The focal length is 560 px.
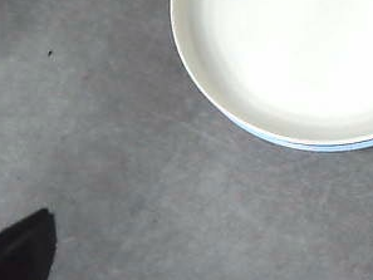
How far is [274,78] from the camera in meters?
0.364

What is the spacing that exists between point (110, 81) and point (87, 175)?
0.070 meters

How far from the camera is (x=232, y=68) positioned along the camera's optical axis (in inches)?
14.71

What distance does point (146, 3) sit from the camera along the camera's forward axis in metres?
0.427

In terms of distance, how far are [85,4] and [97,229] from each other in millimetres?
177

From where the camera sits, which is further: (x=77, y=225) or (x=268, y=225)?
(x=77, y=225)

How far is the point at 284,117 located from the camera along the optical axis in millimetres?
352

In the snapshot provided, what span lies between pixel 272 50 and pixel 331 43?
39mm

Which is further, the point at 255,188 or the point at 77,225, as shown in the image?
the point at 77,225

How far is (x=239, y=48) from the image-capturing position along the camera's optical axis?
0.377 meters

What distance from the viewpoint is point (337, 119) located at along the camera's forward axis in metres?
0.340

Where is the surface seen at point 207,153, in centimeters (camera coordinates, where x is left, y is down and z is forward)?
(-1.4, 0.9, 37.7)

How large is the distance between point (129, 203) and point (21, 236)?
0.279 metres

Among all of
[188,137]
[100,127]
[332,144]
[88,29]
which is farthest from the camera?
[88,29]

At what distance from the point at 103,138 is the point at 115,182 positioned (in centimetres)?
3.4

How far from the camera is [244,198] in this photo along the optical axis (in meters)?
0.359

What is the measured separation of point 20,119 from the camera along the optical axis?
0.446m

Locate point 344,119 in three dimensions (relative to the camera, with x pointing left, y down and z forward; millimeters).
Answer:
(-96, -12, 338)

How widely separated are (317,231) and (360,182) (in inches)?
1.53

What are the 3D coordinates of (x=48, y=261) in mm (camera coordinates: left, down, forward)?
(29, 25, 125)

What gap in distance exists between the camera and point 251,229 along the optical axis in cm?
35.1

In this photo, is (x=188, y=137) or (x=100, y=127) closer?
(x=188, y=137)

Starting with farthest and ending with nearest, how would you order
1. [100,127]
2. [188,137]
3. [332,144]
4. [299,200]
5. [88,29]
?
1. [88,29]
2. [100,127]
3. [188,137]
4. [299,200]
5. [332,144]
